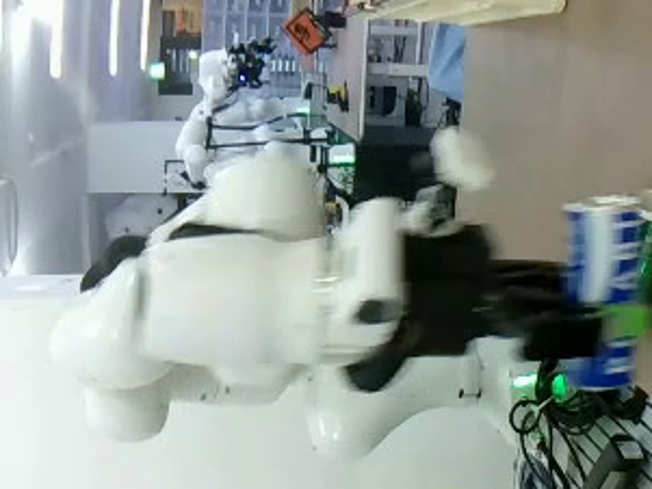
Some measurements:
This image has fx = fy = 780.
Query: farther from camera: pixel (308, 278) or pixel (377, 167)?
Result: Pixel (377, 167).
Query: how far pixel (377, 167) from pixel (200, 265)
Result: Approx. 8.5 feet.
Query: Please tell me the depth of pixel (16, 384) as seen from the camera.
Result: Approx. 6.4 feet.
Query: Does pixel (473, 371) or pixel (200, 265) sit farther from the camera?
Result: Pixel (473, 371).
Query: Give the depth of pixel (200, 457) relative to the camera.
Result: Approx. 6.6 feet.
Query: Report the point-to-point distance between pixel (308, 278) and pixel (200, 457).
Result: Approx. 5.3 feet.
